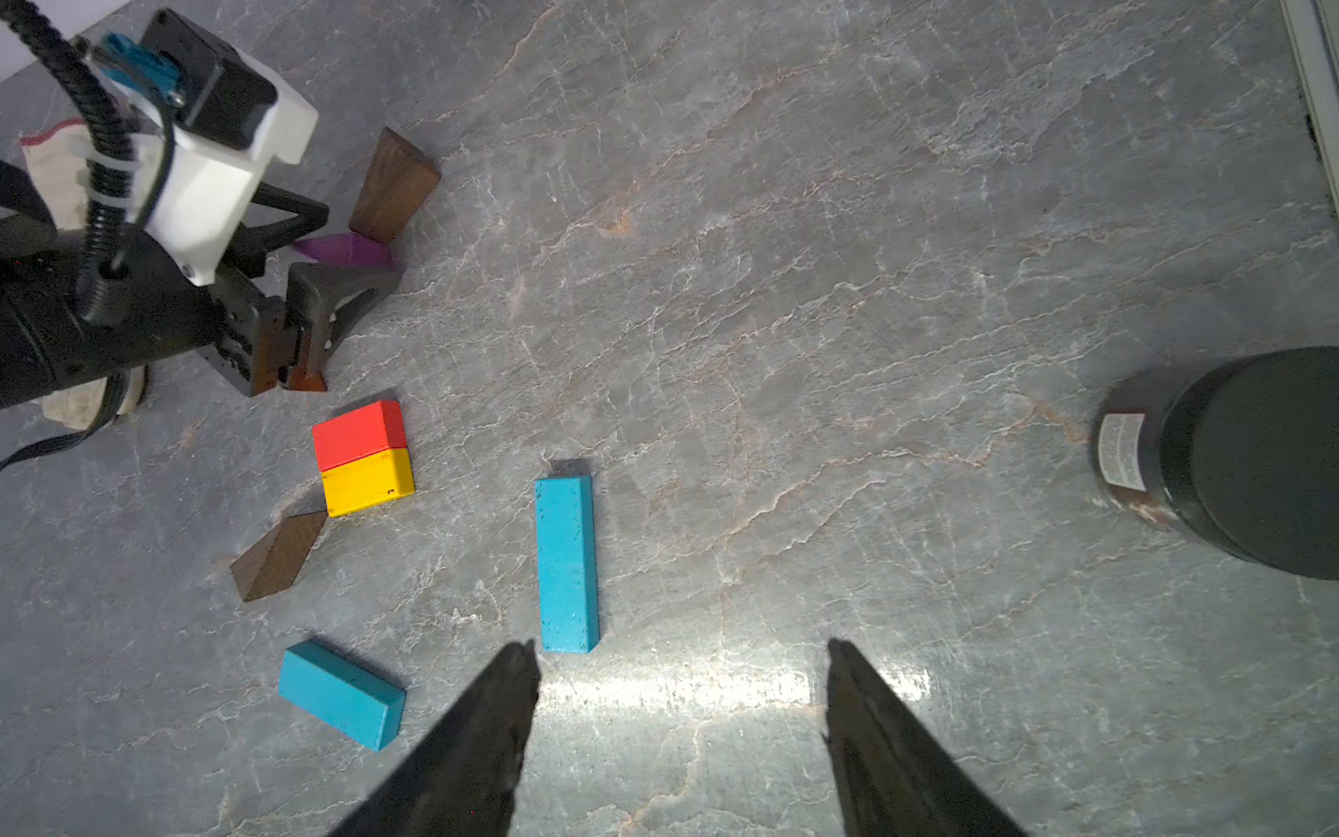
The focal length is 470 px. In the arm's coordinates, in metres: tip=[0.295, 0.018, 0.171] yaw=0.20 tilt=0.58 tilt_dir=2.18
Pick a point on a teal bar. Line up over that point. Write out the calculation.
Teal bar: at (346, 695)
Going straight down, the gripper lands at: (748, 533)
Error right in the picture: about -0.253 m
Error up in the picture: about -0.107 m
Picture right, in the arm's axes = (cos(yaw), sin(yaw)) = (cos(0.20), sin(0.20)) = (0.980, 0.199)
Picture up, in the arm's axes = (-sin(yaw), cos(yaw)) = (-0.199, 0.980)
Move = error right * picture right + error up * picture up = -0.253 * (0.980, 0.199) + (-0.107) * (-0.199, 0.980) = (-0.227, -0.155) m
Target = tip + move = (0.295, 0.018) + (-0.227, -0.155) = (0.068, -0.137) m
Distance to move = sqrt((-0.227)^2 + (-0.155)^2) = 0.275 m
Lined up already (within 0.02 m)? 0.275 >= 0.02, so no
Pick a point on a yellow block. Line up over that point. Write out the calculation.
Yellow block: at (374, 480)
Going straight down, the gripper lands at: (748, 533)
Error right in the picture: about -0.234 m
Error up in the picture: about 0.021 m
Picture right, in the arm's axes = (cos(yaw), sin(yaw)) = (cos(0.20), sin(0.20)) = (0.980, 0.199)
Picture up, in the arm's axes = (-sin(yaw), cos(yaw)) = (-0.199, 0.980)
Move = error right * picture right + error up * picture up = -0.234 * (0.980, 0.199) + 0.021 * (-0.199, 0.980) = (-0.233, -0.026) m
Target = tip + move = (0.295, 0.018) + (-0.233, -0.026) = (0.062, -0.008) m
Distance to move = sqrt((-0.233)^2 + (-0.026)^2) = 0.234 m
Lined up already (within 0.02 m)? 0.234 >= 0.02, so no
